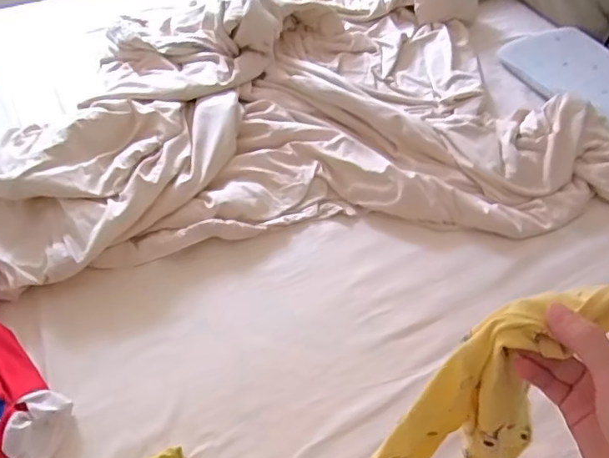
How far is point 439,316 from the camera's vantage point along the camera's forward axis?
0.933 meters

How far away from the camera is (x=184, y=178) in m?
1.059

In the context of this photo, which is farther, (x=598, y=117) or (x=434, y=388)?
(x=598, y=117)

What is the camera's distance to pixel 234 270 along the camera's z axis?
99.0 cm

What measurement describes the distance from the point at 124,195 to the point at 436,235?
60.9 cm

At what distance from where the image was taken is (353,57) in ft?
4.823

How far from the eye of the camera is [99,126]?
1077 millimetres

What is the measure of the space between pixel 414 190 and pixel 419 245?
0.112 metres

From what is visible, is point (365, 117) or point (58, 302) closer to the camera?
point (58, 302)

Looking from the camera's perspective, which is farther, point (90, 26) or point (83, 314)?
point (90, 26)

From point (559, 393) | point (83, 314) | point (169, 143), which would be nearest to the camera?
point (559, 393)

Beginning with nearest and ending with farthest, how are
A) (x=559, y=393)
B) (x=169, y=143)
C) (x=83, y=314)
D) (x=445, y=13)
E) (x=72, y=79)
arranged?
(x=559, y=393) < (x=83, y=314) < (x=169, y=143) < (x=72, y=79) < (x=445, y=13)

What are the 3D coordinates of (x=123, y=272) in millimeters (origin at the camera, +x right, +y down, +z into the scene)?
(-329, 79, 980)

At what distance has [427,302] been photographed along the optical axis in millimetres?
954

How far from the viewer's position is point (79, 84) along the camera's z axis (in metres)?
1.332

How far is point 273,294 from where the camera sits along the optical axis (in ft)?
3.128

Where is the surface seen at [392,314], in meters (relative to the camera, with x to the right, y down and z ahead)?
(0.154, 0.149, 0.935)

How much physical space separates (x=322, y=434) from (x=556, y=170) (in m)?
0.740

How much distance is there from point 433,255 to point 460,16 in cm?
84.0

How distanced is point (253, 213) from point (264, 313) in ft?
0.750

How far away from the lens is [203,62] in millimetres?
1295

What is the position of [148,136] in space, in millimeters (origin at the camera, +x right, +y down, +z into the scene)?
(-313, -185, 1089)

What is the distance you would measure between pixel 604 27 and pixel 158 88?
3.952 ft
